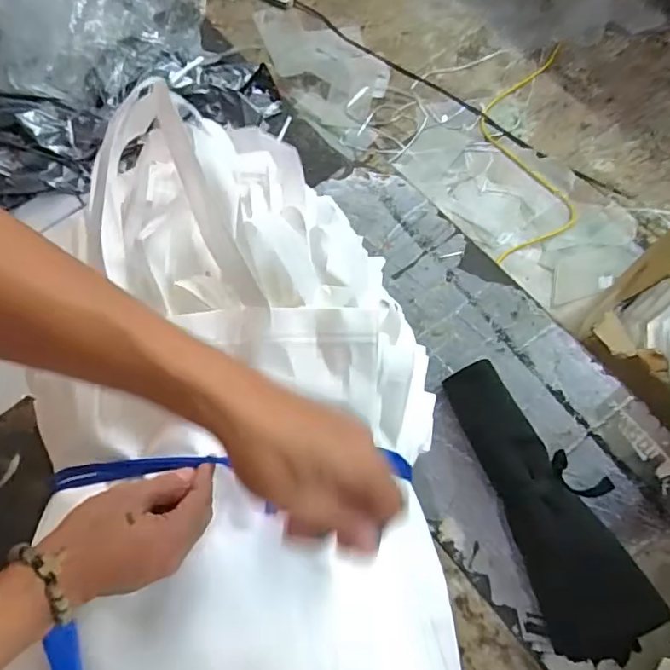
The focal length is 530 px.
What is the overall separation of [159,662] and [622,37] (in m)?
1.700

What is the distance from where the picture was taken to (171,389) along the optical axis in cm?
26.9

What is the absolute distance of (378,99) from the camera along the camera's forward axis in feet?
4.636

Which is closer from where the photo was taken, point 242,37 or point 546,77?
point 546,77

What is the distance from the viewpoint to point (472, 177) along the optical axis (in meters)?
1.305

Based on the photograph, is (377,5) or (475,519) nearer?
(475,519)

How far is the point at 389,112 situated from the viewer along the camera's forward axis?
1.399 m

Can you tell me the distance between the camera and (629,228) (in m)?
1.218

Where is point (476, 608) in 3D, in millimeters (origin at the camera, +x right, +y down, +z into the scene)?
(159, 308, 599)

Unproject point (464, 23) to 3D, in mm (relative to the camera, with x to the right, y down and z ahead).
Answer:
(355, -857, 1464)

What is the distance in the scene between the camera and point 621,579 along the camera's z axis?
1.818 ft

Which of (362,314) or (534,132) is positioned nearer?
(362,314)

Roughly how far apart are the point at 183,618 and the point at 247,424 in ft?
0.785

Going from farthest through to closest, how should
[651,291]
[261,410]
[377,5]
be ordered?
[377,5] > [651,291] > [261,410]

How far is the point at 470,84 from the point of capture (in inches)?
55.22

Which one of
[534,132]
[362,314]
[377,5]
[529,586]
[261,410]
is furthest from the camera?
[377,5]

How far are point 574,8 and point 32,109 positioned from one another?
1409 mm

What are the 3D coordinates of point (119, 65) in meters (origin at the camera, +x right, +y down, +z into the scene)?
(-0.518, -0.649, 1.281)

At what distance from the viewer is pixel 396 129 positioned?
4.537ft

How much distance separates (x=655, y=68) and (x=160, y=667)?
5.433 feet

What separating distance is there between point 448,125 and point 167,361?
1.282 m

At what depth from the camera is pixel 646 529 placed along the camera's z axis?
1.983 ft

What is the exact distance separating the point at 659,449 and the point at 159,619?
1.859ft
